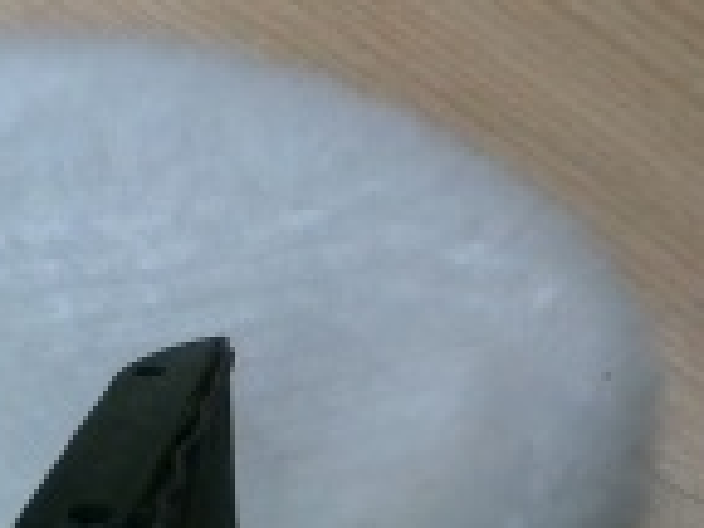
Looking through the camera, the point at (667, 515) is about one hundred forty-three millimetres away.
The distance separating the point at (403, 188) and the point at (154, 334) is roughly forty-one millimetres.
The distance from the camera to the point at (403, 188) is one hundred fifty-three millimetres.
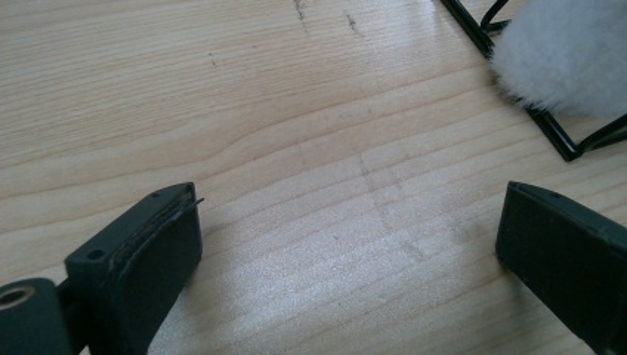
Looking through the camera, the point at (58, 259) is about one hundred three millimetres away.
The distance separating the point at (519, 102) and the point at (398, 289) is roughly eighty-eight millimetres.
The distance from the camera to the point at (398, 289) is ninety-eight millimetres.
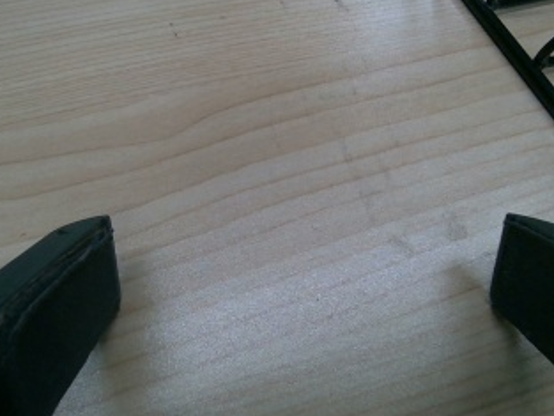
Looking through the camera, the point at (330, 80) is about one hundred thirty-four millimetres away.
The distance separating the point at (282, 291) and the point at (503, 386) is roughly fifty-eight millimetres.
The distance from the camera to the point at (365, 158) is one hundred twenty-one millimetres.
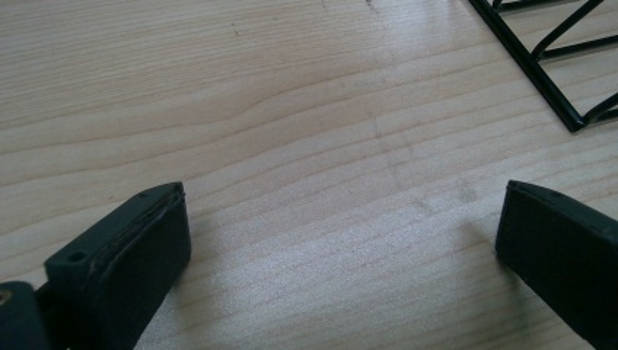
Looking through the camera, the point at (290, 165) is about one hundred fifteen millimetres away.
The distance separating the point at (145, 197) and the point at (290, 165) is roughly fifty-one millimetres.
The distance from the camera to the point at (599, 172) is one hundred eleven millimetres.
